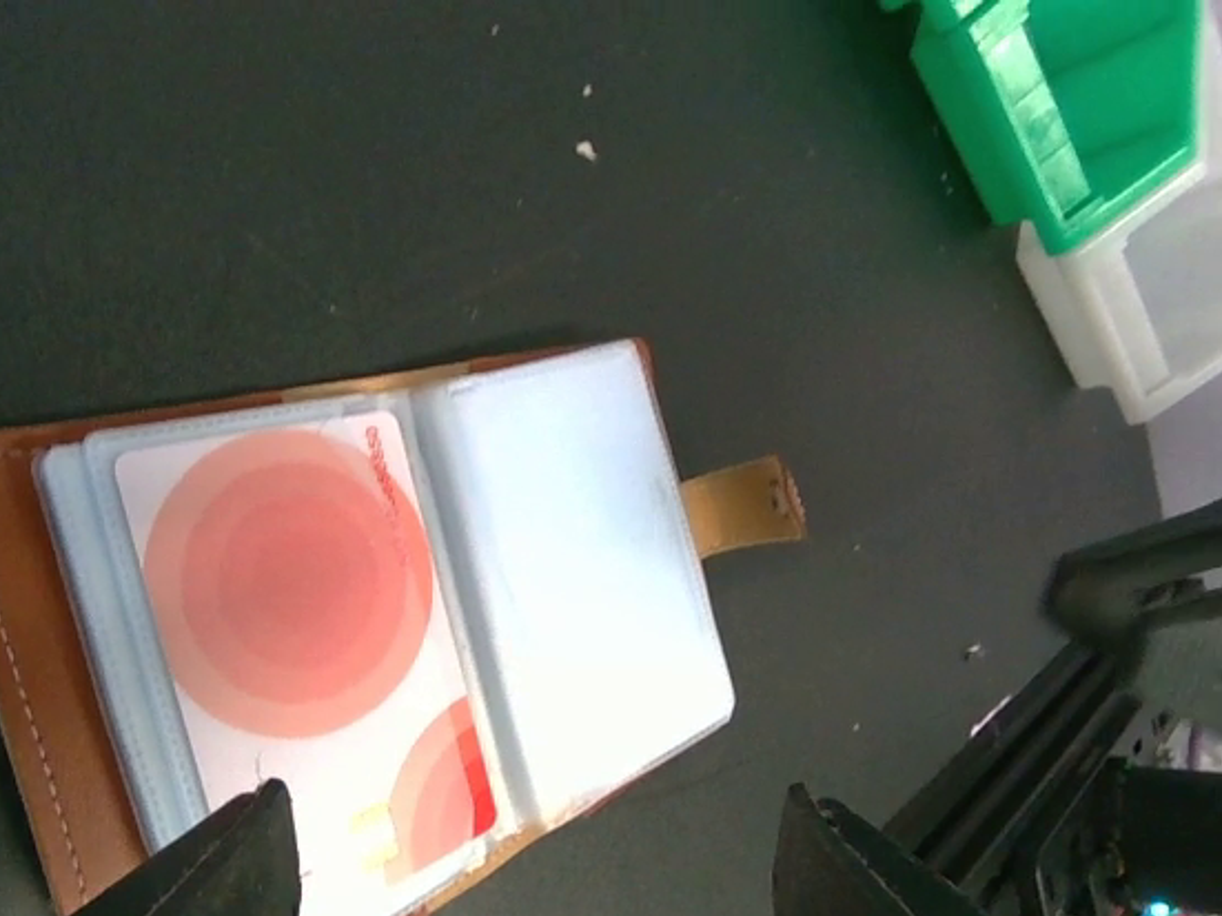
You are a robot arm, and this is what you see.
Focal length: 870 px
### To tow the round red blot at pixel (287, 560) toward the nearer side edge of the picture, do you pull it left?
Yes

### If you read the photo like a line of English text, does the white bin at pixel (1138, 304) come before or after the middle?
After

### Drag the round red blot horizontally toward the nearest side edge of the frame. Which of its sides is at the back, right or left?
Right

